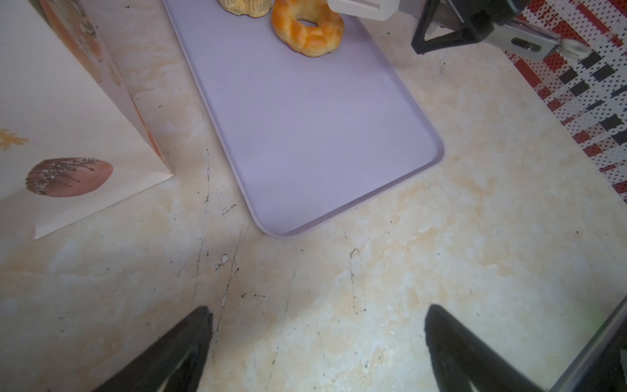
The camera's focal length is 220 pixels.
**Question:** What two moves in the plane normal to the approach direction would put the TCP in line with the lilac tray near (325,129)? No need to be exact. Reply in plain English.
**Answer:** You point straight at the lilac tray after moving 12 mm to the right and 30 mm up.

**Question:** distance camera the lilac tray
No need to be exact. Reply in plain English.
**Answer:** The camera sees the lilac tray at a depth of 276 mm.

**Question:** How far ahead, along the approach direction, is the cream paper bag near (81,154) from the gripper fingers? No need to be exact. Reply in plain English.
**Answer:** The forward offset of the cream paper bag from the gripper's fingertips along the approach axis is 83 mm.

**Question:** The cream paper bag sideways from the fingers: how far? No need to be exact. Reply in plain English.
**Answer:** The lateral move that lines the hand up with the cream paper bag is 157 mm to the left.

